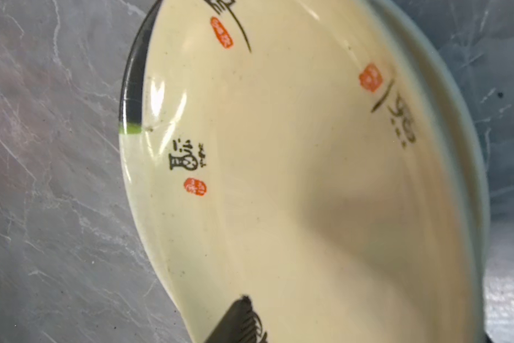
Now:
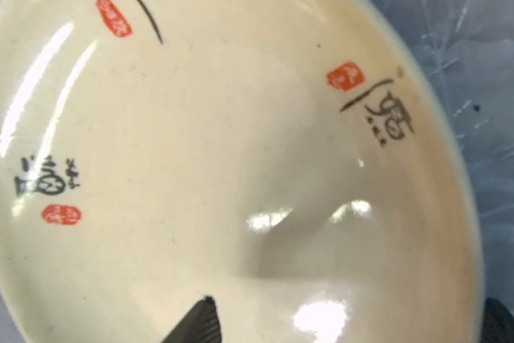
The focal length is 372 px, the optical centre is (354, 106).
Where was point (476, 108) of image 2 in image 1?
[500, 95]
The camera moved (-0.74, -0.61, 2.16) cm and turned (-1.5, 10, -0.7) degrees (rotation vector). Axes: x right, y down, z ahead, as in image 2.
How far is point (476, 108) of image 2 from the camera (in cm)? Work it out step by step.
Same point in image 1: (500, 95)
Lens distortion: small
With the camera's turn undone = (500, 95) rotated by (1.5, -10, 0.7) degrees = (429, 87)
Shift in x = 429 - 476 = -47 px
Pixels from centre = 429 - 354 = 75 px
Depth = (focal length · move right - pixels from centre · move ahead) / shift = (372 · (-0.74) - 75 · 2.16) / (-47) = (-275.28 - 162) / (-47) = -437.28 / (-47) = 9.3 cm
